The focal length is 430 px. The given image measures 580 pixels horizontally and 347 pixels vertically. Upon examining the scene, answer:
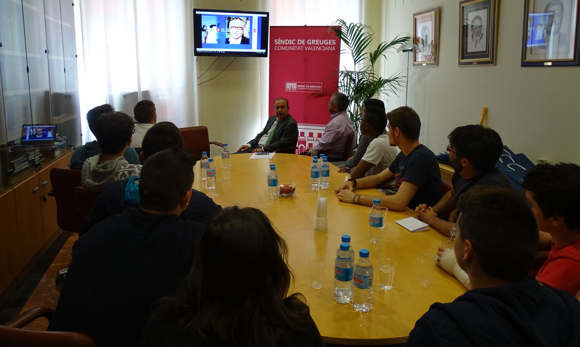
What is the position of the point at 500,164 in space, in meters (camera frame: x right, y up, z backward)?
(1.87, 0.08, -3.85)

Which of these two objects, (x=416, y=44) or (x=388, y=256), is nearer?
(x=388, y=256)

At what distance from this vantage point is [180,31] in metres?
6.13

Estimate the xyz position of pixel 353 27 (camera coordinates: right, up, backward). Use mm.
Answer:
(856, 1964, -5820)

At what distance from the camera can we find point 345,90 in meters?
6.05

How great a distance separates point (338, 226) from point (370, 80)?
4.04m

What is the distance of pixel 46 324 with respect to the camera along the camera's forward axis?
2.72 metres

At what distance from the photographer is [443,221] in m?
2.32

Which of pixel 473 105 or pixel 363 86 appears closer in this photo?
pixel 473 105

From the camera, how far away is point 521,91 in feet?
12.6

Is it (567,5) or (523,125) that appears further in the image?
(523,125)

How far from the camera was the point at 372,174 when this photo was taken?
3848 millimetres

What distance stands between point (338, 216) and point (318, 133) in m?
3.76

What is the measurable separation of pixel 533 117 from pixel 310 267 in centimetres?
295

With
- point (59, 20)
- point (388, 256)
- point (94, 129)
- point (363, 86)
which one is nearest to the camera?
point (388, 256)

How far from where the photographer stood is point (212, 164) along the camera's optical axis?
12.0 feet

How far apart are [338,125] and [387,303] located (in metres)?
3.54

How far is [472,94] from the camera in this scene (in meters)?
4.52

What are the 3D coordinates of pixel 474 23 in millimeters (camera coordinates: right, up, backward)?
(1863, 1520, -4395)

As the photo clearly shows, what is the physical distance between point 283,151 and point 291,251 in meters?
3.32

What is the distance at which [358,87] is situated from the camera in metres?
5.82

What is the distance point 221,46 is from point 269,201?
383 centimetres

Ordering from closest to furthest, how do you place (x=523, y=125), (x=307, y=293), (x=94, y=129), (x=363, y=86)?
(x=307, y=293) → (x=94, y=129) → (x=523, y=125) → (x=363, y=86)
